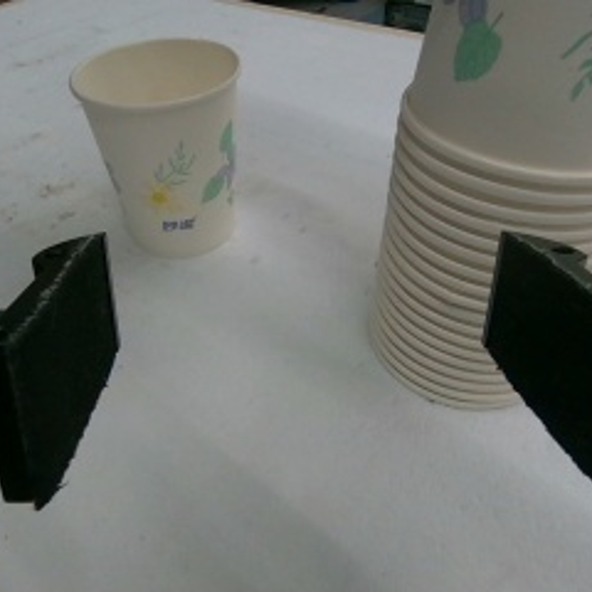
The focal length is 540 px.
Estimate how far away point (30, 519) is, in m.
0.167
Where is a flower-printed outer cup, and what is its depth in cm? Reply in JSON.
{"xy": [156, 90], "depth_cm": 25.5}
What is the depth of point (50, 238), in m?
0.273
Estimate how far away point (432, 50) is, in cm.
13.4
